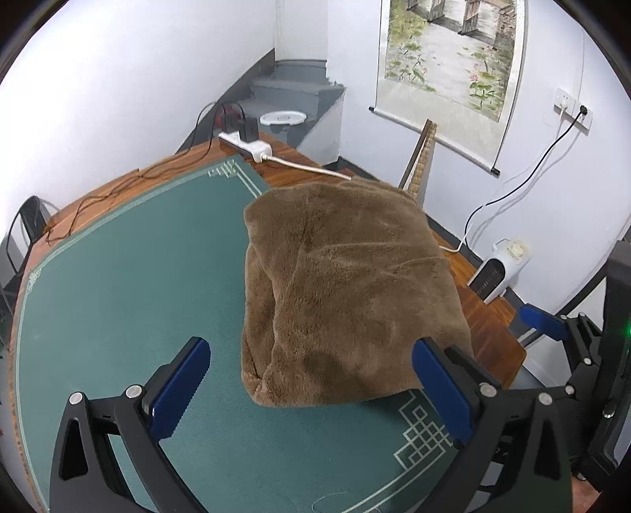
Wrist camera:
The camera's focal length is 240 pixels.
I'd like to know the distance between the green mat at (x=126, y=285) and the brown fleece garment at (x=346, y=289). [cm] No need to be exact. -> 39 cm
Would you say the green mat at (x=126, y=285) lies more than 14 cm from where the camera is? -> yep
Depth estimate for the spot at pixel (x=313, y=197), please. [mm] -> 273 mm
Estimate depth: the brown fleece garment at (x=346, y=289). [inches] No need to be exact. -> 9 in
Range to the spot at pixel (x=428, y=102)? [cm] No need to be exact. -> 86 cm
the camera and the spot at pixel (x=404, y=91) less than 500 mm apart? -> nope
